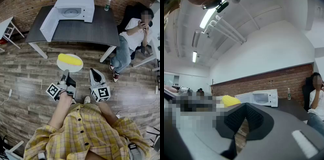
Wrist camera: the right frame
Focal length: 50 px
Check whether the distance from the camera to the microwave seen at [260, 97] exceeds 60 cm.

yes

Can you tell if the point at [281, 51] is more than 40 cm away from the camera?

yes

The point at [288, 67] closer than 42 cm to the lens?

no

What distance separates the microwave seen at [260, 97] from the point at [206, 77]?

475.6 cm

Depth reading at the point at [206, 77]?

386.7 cm

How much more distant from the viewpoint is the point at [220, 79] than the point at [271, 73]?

134.7 cm

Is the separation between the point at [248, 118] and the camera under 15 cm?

yes

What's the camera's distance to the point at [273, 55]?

99.9 cm

